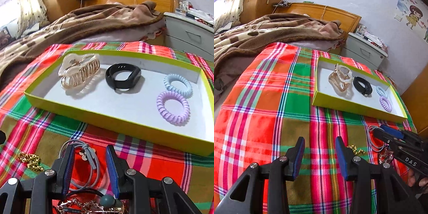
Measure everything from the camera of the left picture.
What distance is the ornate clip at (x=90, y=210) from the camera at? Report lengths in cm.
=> I'd estimate 8.6 cm.
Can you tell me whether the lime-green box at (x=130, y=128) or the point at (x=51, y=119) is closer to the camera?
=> The lime-green box at (x=130, y=128).
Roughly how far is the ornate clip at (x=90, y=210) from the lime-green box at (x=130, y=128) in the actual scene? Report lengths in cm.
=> About 9.0 cm apart.
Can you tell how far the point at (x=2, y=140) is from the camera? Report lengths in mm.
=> About 112 mm.
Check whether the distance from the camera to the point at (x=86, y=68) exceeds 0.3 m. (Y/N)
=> N
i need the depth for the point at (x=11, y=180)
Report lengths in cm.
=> Roughly 5.1 cm from the viewpoint.
